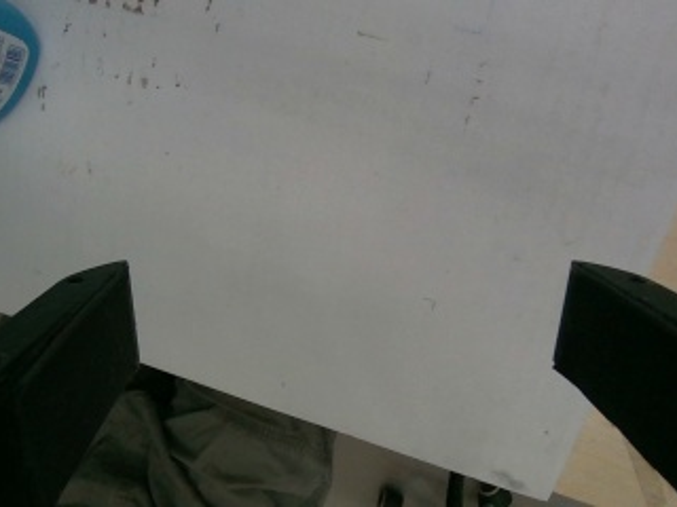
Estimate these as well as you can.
the point at 70,349 depth (from camera): 6.7 centimetres
distance from camera to the point at 436,165: 26.5 centimetres
distance camera to the point at 68,96: 28.5 centimetres
the point at 578,159 camera depth: 25.5 centimetres
the point at 601,292 or the point at 280,467 in front: The point at 601,292
the point at 546,470 depth value: 28.7 centimetres
distance the point at 280,467 to the point at 601,292: 43.0 centimetres
